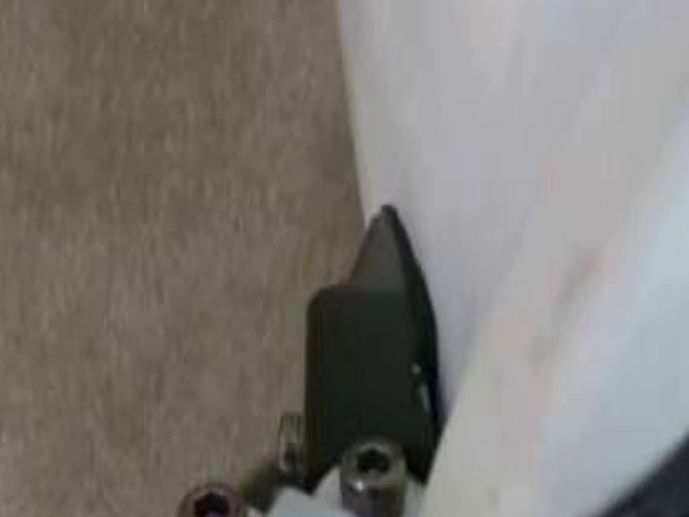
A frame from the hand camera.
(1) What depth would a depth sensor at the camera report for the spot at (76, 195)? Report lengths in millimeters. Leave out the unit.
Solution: 343
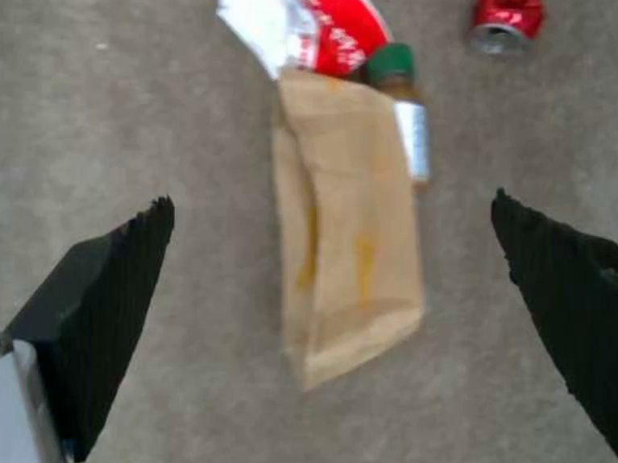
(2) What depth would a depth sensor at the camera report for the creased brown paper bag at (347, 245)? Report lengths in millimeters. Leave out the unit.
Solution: 300
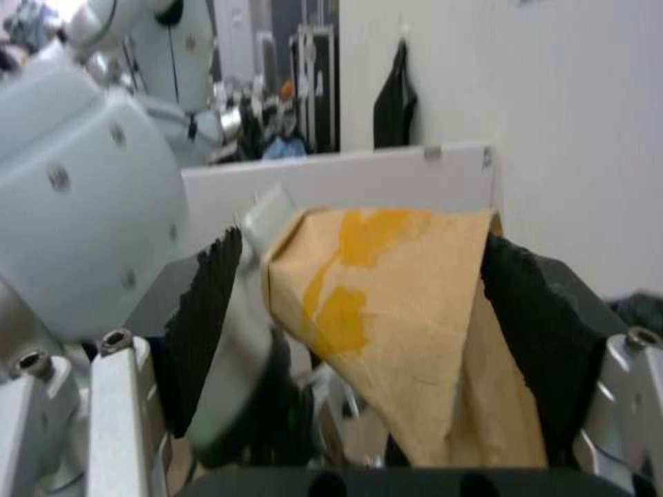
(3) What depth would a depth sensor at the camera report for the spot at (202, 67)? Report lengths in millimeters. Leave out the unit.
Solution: 1134
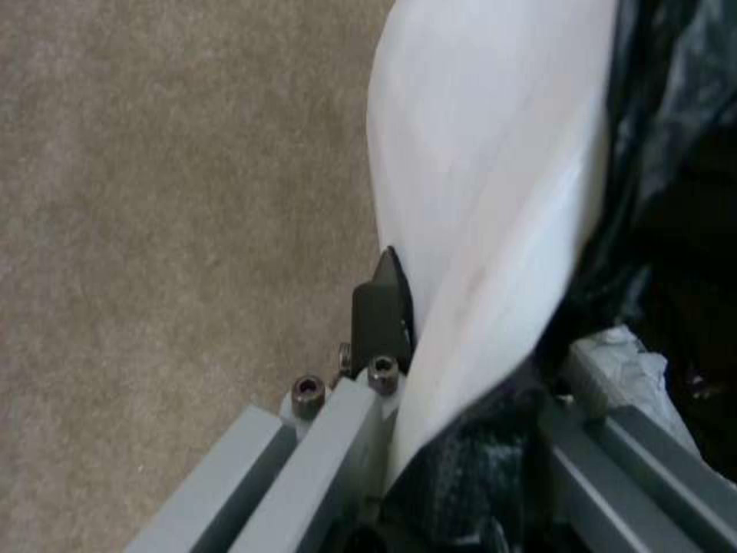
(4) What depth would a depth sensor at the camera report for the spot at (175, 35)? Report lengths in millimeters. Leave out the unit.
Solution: 341
